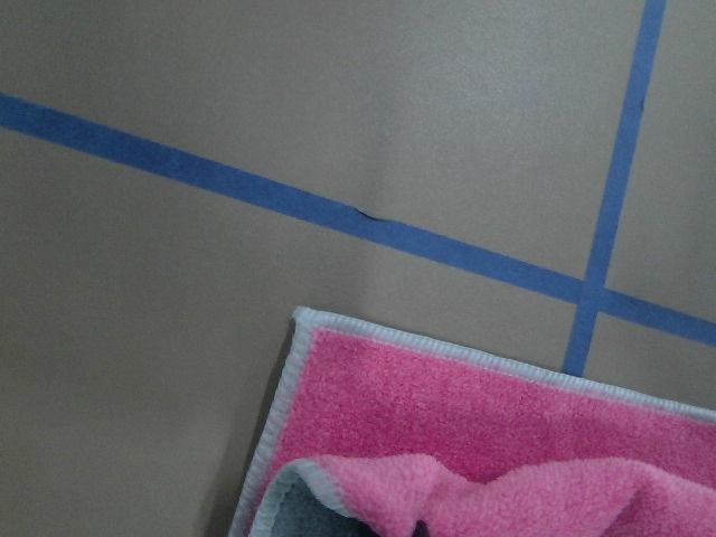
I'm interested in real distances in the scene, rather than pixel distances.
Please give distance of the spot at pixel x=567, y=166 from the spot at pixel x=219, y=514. Close to 18.3 cm.
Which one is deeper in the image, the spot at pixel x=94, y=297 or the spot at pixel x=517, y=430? The spot at pixel x=517, y=430, it's more distant.
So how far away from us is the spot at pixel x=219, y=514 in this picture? Its depth is about 17.6 cm.
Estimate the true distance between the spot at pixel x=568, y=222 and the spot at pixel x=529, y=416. My estimate is 7.9 cm.
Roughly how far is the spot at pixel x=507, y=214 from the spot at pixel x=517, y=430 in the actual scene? ~8.4 cm
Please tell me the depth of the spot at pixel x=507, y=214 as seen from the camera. Somewhere near 20.1 cm.
